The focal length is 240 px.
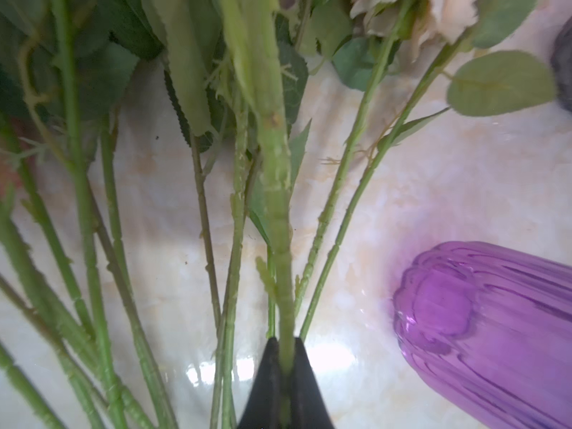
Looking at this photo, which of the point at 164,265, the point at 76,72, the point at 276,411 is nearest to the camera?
the point at 276,411

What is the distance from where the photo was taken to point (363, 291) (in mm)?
191

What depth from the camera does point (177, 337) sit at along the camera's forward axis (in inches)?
6.35

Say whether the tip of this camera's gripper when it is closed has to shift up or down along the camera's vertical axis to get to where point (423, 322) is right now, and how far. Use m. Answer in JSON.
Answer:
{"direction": "down", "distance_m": 0.019}

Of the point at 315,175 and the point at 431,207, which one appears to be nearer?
the point at 315,175

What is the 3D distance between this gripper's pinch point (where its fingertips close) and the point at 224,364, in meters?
0.08

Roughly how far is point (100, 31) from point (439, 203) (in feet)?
0.81

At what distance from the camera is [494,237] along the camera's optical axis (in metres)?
0.22

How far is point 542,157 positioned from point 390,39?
0.20 metres

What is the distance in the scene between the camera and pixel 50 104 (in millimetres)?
103

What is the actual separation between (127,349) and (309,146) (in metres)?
0.18

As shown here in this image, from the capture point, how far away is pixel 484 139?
0.699 feet

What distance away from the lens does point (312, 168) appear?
0.588 ft

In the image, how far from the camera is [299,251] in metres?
0.18

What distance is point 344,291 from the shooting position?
0.19 m

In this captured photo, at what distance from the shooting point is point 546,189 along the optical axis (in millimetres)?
229

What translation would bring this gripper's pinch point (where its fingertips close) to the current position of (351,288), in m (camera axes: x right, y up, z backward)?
(0.053, -0.004, -0.094)

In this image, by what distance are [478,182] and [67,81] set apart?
28.8cm

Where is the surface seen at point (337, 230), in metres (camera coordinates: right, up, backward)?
(0.039, -0.012, -0.184)

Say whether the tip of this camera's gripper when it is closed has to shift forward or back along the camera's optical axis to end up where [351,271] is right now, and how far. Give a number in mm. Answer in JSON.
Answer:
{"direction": "forward", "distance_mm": 94}

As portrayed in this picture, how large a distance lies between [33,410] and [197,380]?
3.77 inches

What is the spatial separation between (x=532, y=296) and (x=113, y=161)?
0.799ft

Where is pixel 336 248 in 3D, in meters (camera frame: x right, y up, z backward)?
(0.038, -0.024, -0.181)

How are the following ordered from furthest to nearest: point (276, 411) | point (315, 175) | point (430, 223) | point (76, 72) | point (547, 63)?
point (547, 63) > point (430, 223) > point (315, 175) > point (76, 72) > point (276, 411)

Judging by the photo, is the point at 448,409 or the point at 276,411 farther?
the point at 448,409

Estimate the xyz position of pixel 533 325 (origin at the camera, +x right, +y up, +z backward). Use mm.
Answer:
(116, -49, -113)

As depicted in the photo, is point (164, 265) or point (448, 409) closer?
point (164, 265)
